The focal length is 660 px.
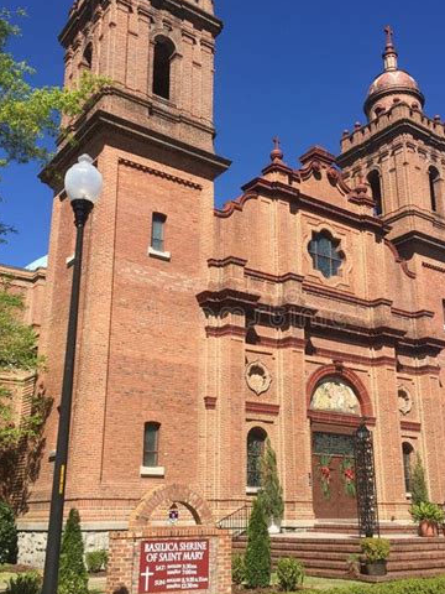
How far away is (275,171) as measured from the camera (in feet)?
93.0

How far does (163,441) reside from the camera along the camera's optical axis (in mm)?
22035

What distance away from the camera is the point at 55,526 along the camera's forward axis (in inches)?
340

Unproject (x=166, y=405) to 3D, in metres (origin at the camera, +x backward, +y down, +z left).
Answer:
(-22.41, 3.65, 1.89)

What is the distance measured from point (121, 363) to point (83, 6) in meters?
16.6

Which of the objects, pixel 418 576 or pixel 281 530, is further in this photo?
pixel 281 530

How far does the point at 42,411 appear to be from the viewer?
79.1 feet

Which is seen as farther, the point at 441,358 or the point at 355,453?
the point at 441,358

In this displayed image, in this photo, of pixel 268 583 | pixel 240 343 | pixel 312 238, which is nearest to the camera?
pixel 268 583

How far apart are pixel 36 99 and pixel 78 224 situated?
5632 millimetres

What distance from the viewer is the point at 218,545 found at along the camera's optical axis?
1360cm

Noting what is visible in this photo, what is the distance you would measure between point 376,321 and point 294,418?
23.5 ft

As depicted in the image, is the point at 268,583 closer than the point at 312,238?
Yes

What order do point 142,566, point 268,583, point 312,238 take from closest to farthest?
point 142,566 < point 268,583 < point 312,238

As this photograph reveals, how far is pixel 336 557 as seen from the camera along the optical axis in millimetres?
17839

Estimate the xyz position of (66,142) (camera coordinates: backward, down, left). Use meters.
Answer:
(-26.99, -6.18, 6.27)

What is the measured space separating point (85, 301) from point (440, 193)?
2263 centimetres

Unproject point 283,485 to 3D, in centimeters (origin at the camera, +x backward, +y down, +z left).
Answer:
(-2376, 680, -221)

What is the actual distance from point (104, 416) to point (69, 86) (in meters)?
15.4

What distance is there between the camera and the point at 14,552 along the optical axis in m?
22.8

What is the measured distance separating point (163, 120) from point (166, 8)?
5426 millimetres

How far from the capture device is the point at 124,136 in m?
24.4

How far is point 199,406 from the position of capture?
2326 centimetres
